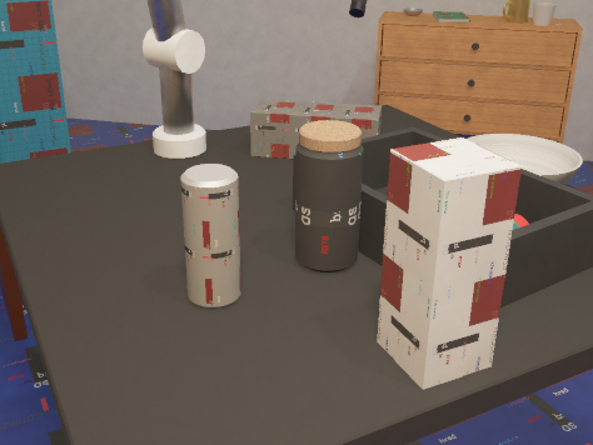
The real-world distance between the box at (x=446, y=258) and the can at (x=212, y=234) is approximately 0.222 m.
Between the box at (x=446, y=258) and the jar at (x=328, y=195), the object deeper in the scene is the jar.
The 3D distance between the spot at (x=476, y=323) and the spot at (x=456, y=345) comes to 0.024 m.
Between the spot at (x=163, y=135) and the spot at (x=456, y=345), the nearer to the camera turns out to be the spot at (x=456, y=345).
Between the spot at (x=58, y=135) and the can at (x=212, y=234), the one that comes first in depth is the can at (x=212, y=234).
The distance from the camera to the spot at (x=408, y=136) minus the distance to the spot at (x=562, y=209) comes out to 0.168 m.
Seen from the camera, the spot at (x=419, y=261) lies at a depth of 0.542 m.
